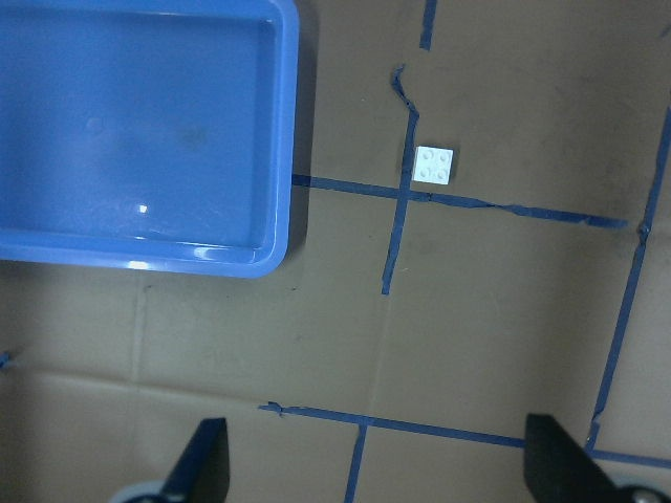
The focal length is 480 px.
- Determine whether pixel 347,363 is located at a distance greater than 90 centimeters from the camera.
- No
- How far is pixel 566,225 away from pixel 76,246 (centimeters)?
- About 48.1 centimeters, straight-line.
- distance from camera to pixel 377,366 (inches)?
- Somewhere near 19.8 inches.
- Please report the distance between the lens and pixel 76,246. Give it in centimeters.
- About 47.5 centimeters.
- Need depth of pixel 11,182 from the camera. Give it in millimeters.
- 484 millimeters or so.
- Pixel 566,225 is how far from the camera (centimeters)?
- 47.3 centimeters or so.
